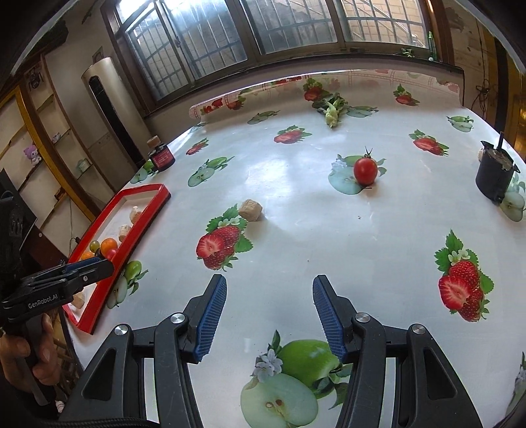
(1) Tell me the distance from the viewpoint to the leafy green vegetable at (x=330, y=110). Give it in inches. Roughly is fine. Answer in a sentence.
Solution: Seen from the camera, the leafy green vegetable at (x=330, y=110) lies at a depth of 14 inches.
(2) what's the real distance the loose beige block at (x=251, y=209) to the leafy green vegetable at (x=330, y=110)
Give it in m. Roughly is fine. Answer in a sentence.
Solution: distance from the loose beige block at (x=251, y=209) to the leafy green vegetable at (x=330, y=110) is roughly 0.29 meters
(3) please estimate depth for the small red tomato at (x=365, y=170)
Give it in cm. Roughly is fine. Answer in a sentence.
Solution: The range from the camera to the small red tomato at (x=365, y=170) is 21 centimeters.
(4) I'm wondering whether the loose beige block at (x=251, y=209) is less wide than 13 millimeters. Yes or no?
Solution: no
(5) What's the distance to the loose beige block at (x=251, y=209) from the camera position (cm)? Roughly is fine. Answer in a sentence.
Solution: The loose beige block at (x=251, y=209) lies at roughly 22 centimeters from the camera.
